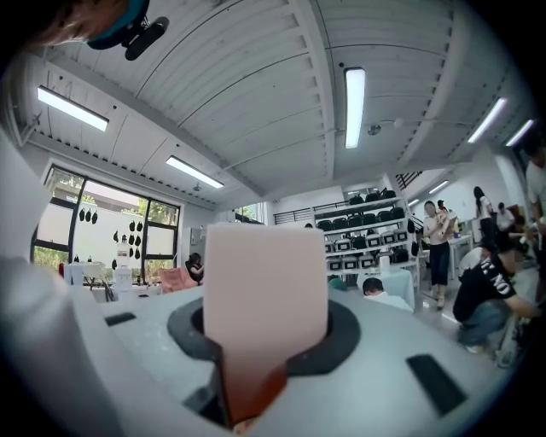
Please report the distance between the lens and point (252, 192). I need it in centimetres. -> 329.3 cm.
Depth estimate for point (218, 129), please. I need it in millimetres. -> 1604 mm.
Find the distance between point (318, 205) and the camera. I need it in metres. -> 7.704 m.
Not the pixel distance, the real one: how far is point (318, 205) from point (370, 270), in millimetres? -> 6500 mm.
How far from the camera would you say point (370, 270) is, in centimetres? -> 162.3 cm.
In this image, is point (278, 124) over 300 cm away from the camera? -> No.
